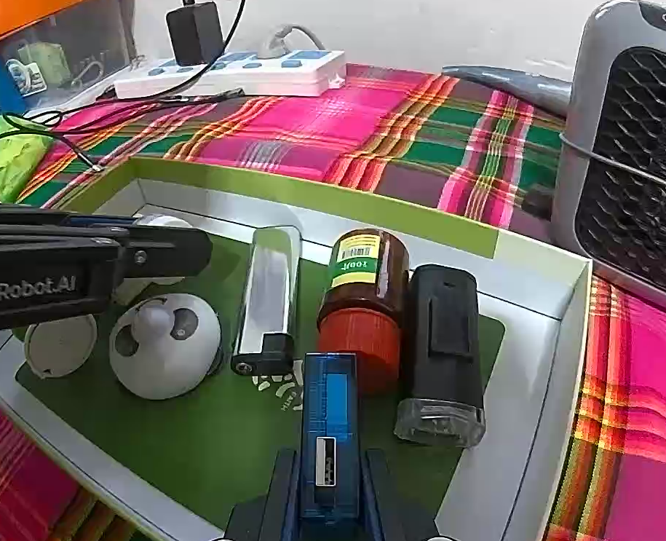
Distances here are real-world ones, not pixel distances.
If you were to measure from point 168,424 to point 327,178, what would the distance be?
16.2 centimetres

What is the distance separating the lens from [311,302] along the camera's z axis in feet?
0.606

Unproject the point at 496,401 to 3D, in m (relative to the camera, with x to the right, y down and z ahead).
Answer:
(0.058, 0.044, 0.145)

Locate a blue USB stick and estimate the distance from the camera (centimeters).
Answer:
(327, 415), 11.5 centimeters

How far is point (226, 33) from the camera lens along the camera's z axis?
1.872 feet

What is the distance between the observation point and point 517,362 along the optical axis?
0.156m

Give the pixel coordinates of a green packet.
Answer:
[0,156]

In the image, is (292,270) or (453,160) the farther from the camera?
(453,160)

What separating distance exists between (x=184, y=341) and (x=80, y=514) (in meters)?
0.075

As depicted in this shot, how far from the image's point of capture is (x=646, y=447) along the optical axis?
4.93 inches

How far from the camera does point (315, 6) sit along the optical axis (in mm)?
516

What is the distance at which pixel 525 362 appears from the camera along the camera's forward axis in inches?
6.13

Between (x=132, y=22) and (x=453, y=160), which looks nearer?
(x=453, y=160)

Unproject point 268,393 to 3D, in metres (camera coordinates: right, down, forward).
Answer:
(-0.023, 0.043, 0.154)

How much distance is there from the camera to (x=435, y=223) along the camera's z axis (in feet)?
0.567

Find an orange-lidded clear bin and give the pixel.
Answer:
(65, 22)

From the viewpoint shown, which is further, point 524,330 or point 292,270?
point 292,270

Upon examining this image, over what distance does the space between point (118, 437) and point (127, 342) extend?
0.036 metres

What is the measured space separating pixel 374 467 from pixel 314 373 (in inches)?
1.31

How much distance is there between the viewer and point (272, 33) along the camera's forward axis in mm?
403
